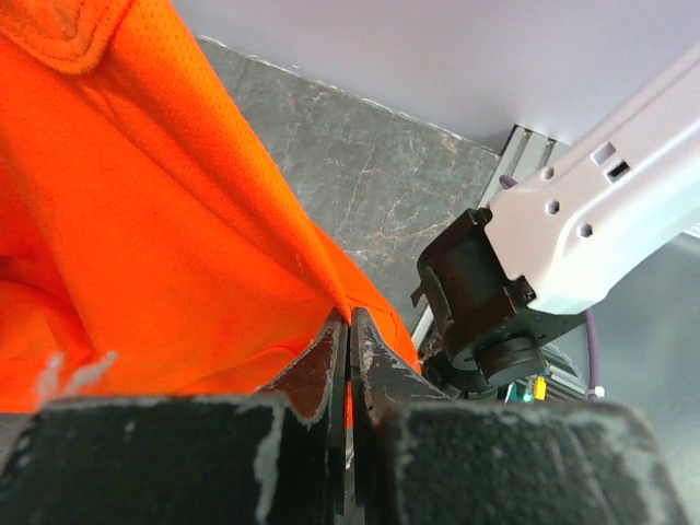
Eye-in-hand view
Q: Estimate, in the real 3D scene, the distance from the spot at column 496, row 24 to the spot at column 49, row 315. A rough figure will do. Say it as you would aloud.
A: forty-eight centimetres
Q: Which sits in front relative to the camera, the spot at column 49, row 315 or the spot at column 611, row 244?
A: the spot at column 611, row 244
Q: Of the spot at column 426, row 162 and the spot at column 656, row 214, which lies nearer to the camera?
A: the spot at column 656, row 214
